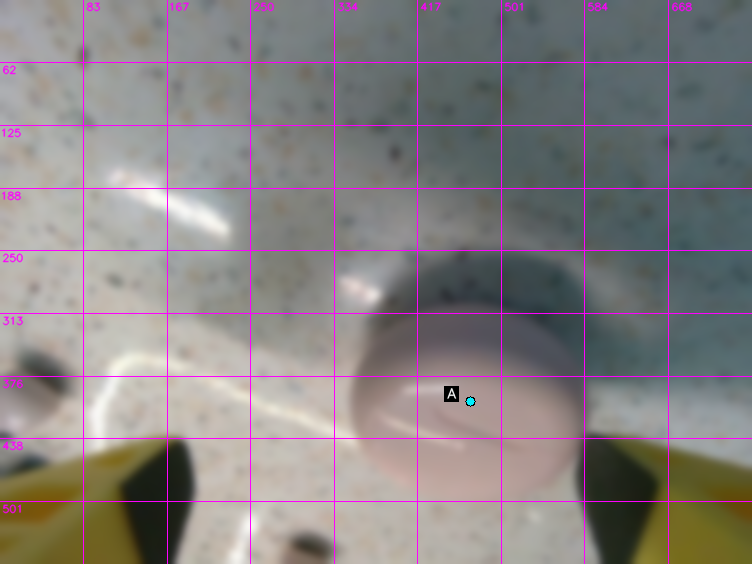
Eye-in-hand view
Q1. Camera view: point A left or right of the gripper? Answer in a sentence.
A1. I'm going with right.

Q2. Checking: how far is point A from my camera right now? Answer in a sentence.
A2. The depth is 8.6 cm.

